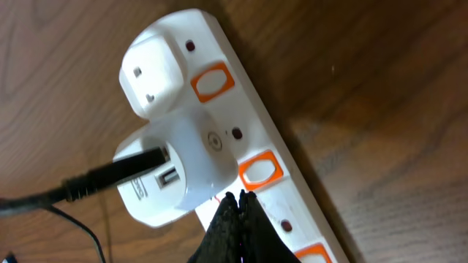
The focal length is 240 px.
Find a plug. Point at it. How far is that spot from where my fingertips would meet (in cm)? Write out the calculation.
Where the fingertips would meet: pixel (231, 217), depth ≈ 9.5 cm
Plug: pixel (151, 77), depth ≈ 14.1 cm
Ahead = object depth − fingertip depth = 14.1 − 9.5 = 4.6 cm
Right of the fingertips ≈ -4.7 cm
Down from the fingertips ≈ -6.7 cm
Distance = √(ahead² + right² + down²) = √(4.6² + (-4.7)² + (-6.7)²) = 9.4 cm
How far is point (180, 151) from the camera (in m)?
0.102
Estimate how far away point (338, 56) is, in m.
0.121
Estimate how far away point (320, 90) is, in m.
0.128
